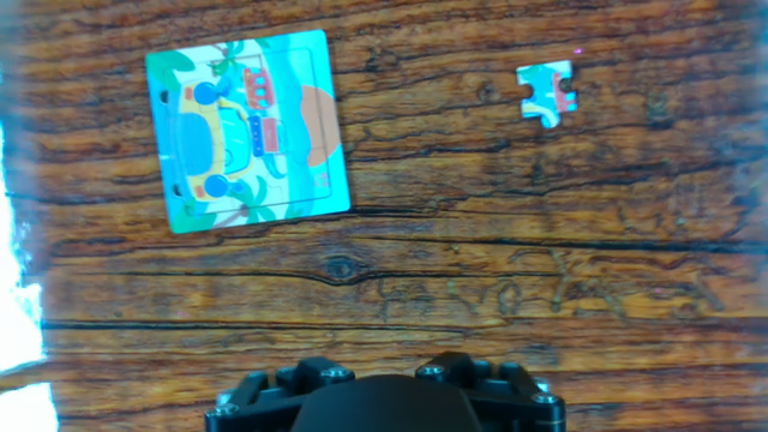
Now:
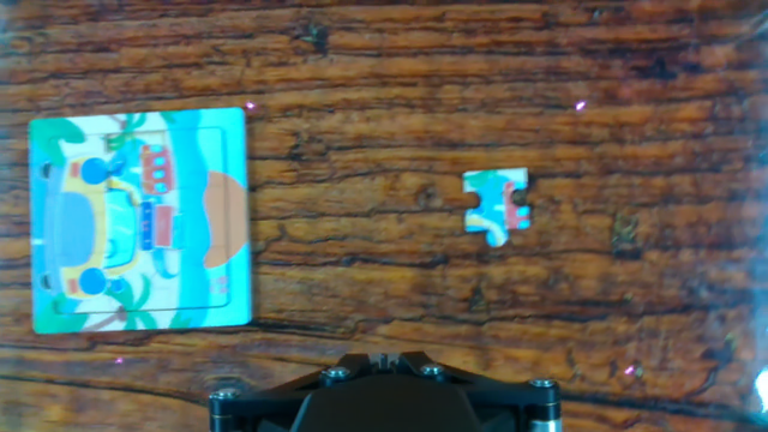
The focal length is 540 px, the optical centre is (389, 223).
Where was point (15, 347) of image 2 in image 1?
[155, 248]
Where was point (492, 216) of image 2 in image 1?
[544, 103]
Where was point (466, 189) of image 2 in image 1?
[520, 81]
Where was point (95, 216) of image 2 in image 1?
[211, 131]
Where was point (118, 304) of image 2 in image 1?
[240, 202]
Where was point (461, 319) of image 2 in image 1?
[525, 192]
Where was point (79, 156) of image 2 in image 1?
[191, 82]
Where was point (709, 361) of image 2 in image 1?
[739, 207]
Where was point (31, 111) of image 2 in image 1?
[144, 48]
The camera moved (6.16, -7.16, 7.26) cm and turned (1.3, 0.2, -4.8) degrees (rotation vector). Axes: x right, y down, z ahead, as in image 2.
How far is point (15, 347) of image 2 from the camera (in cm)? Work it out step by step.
Same point in image 1: (155, 248)
Lens distortion: small
With the camera's turn undone = (155, 248) rotated by (-1.3, -0.2, 4.8) degrees = (151, 241)
Shift in x = 151 − 15 = 136 px
Pixels from centre = 151 − 389 = -238 px
Depth = (focal length × move right − pixels from centre × move ahead) ÷ shift = (540 × 6.16 − (-238) × 7.26) ÷ 136 = (3326.4 − (-1727.88)) ÷ 136 = 5054.28 ÷ 136 = 37.2 cm
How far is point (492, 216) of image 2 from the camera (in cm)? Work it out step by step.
Same point in image 1: (544, 103)
Lens distortion: small
With the camera's turn undone = (544, 103) rotated by (-1.3, -0.2, 4.8) degrees = (550, 129)
Shift in y = 129 − 216 = -87 px
Pixels from centre = 129 − 223 = -94 px
Depth = (focal length × move down − pixels from centre × move ahead) ÷ shift = (540 × (-7.16) − (-94) × 7.26) ÷ (-87) = (-3866.4 − (-682.44)) ÷ (-87) = -3183.96 ÷ (-87) = 36.6 cm
